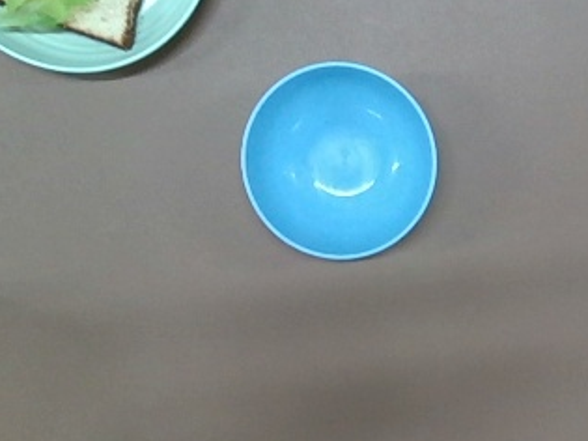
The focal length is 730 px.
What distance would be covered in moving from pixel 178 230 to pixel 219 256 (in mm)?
37

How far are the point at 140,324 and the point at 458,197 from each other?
10.53 inches

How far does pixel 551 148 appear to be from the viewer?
533 millimetres

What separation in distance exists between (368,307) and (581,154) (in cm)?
20.3

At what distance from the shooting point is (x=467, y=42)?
1.749ft

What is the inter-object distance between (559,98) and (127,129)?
32.4 centimetres

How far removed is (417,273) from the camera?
55.8 centimetres

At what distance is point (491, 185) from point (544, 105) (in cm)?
7.2

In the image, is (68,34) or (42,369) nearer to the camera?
(68,34)

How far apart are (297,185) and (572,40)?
231mm

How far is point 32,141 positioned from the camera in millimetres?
585

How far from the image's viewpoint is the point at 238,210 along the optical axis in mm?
571

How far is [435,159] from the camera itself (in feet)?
1.627

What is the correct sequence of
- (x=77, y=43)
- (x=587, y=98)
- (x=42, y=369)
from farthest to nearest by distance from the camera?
(x=42, y=369), (x=77, y=43), (x=587, y=98)

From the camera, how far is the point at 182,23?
0.536 meters

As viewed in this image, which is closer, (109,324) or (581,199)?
(581,199)

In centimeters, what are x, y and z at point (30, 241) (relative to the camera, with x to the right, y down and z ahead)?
(-19.8, 1.8, 59.5)

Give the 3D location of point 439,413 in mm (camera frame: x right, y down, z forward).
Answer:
(117, 157, 568)

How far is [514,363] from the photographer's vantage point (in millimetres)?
556

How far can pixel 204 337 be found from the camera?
1.924ft

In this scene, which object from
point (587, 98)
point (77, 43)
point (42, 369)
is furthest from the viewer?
point (42, 369)

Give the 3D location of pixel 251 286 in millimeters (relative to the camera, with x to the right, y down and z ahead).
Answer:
(-32, 52, 577)
